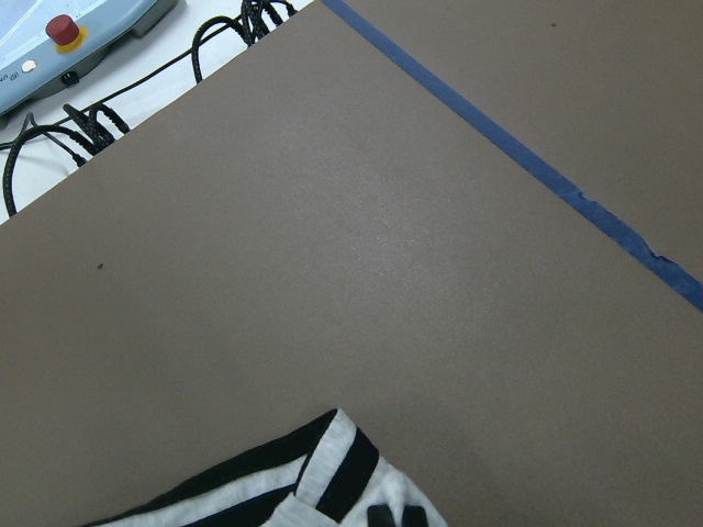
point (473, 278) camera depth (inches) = 9.4
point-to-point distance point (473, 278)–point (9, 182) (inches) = 12.7
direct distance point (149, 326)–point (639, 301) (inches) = 9.3
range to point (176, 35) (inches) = 21.1
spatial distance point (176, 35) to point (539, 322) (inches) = 19.3
